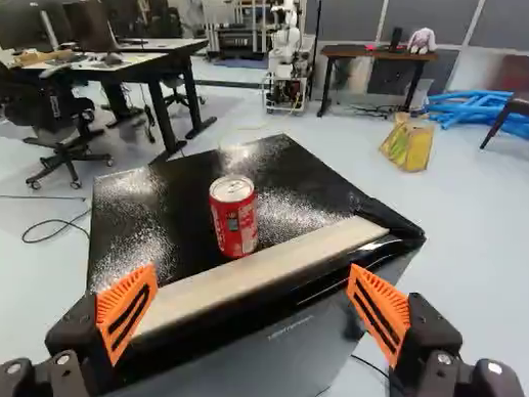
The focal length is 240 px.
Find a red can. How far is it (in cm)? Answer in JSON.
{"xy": [233, 234], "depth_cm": 31.4}
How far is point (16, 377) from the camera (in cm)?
9.6
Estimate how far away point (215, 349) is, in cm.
29.1
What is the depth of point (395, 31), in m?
2.61
